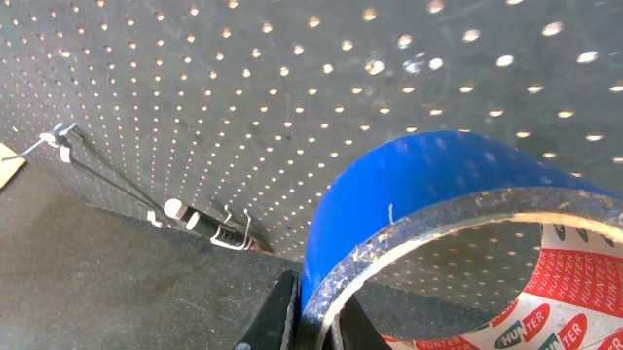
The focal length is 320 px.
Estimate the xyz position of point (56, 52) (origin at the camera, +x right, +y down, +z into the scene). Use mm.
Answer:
(-198, -99, 248)

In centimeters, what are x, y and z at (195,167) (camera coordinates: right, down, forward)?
(-11.3, -1.0, 31.3)

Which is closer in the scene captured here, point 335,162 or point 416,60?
point 416,60

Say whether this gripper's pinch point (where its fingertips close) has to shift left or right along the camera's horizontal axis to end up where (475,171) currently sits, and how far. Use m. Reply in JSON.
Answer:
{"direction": "right", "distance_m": 0.036}

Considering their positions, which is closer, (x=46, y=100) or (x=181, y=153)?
(x=181, y=153)

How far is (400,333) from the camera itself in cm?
33.9

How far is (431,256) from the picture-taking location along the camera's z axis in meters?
0.281

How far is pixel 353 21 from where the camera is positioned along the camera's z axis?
145 mm

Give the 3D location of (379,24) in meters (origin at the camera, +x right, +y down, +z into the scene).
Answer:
(0.031, -0.068, 0.141)

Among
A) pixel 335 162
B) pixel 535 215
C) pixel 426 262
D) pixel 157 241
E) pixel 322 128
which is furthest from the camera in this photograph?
pixel 157 241

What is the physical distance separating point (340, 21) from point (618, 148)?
14.0 cm

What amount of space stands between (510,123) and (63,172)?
1.939 ft

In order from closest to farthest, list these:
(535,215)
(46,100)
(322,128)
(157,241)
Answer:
(535,215) < (322,128) < (46,100) < (157,241)

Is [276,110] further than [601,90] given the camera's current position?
Yes

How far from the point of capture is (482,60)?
137 mm

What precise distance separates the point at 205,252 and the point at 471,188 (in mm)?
478

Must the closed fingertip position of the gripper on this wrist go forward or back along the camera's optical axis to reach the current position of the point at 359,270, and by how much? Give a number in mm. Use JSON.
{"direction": "back", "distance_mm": 29}

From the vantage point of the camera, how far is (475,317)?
324 millimetres

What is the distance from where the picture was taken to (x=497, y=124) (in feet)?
0.518

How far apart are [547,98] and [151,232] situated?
22.73 inches

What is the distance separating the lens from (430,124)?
0.566 feet

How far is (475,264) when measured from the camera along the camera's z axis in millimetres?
264

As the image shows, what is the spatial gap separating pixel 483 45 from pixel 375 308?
308mm

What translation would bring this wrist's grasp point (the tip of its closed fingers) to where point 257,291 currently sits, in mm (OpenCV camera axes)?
(-70, 120, 323)

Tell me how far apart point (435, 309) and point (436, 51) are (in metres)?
0.293

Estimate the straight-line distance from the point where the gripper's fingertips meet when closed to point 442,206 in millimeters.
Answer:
50

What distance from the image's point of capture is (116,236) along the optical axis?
22.82 inches
